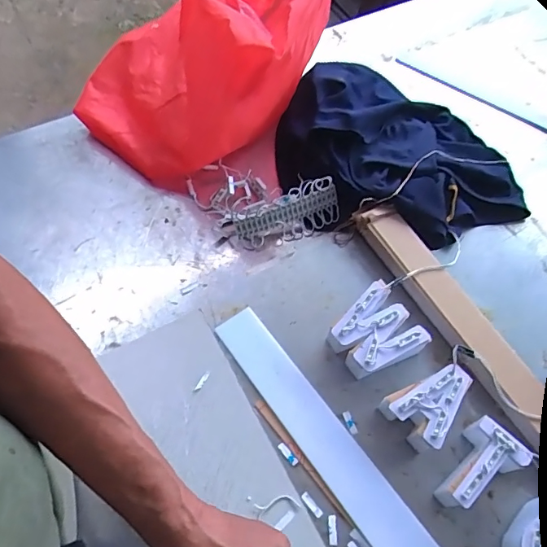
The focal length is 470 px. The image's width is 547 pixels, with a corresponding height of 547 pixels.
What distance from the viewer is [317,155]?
0.620 meters

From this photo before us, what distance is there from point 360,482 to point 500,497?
140 millimetres

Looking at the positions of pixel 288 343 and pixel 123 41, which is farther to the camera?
pixel 123 41

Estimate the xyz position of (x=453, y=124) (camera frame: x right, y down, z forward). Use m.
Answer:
(0.268, -0.222, 0.700)

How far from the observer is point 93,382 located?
0.336 meters

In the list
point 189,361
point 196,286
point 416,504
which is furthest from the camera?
point 196,286

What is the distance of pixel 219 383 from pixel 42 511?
0.777 ft

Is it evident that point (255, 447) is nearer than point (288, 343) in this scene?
Yes

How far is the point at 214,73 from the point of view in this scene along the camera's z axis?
535 millimetres

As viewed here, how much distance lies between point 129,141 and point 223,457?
1.378ft

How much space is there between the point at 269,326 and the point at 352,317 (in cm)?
10.3

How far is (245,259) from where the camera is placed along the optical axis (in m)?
0.593

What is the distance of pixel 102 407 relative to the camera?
1.087 feet

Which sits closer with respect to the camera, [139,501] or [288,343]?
[139,501]

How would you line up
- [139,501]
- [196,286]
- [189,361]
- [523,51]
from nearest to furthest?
1. [139,501]
2. [189,361]
3. [196,286]
4. [523,51]

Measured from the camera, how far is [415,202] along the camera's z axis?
578 mm

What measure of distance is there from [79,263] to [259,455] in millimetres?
316

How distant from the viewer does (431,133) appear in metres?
0.664

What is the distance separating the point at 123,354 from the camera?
1.712 feet

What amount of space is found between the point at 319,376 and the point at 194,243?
22.9 cm

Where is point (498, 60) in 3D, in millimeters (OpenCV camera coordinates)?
(385, -364, 806)

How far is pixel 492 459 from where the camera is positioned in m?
0.433

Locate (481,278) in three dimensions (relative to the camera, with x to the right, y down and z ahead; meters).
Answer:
(0.261, 0.007, 0.590)
